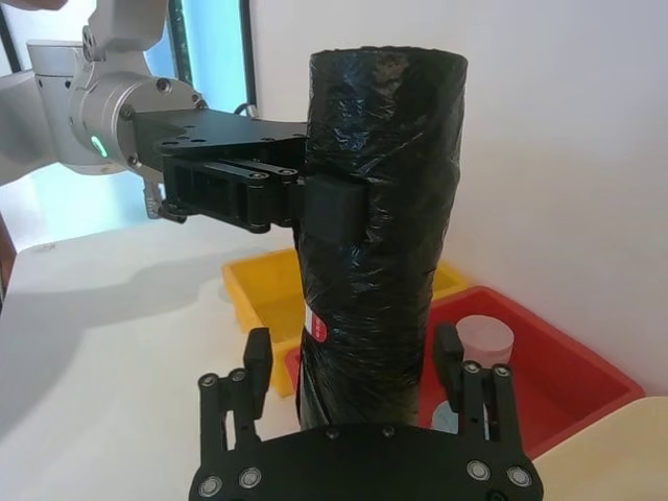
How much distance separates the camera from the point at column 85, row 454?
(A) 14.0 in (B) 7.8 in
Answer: (A)
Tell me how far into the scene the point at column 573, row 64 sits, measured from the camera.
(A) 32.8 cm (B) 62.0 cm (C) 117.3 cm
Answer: (A)
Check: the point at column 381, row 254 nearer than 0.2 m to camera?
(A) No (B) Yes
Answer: (B)
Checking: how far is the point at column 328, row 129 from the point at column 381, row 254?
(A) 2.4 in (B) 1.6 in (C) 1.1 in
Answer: (B)
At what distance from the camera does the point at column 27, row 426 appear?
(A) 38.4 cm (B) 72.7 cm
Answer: (A)
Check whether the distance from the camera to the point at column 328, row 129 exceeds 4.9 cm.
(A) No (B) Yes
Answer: (B)
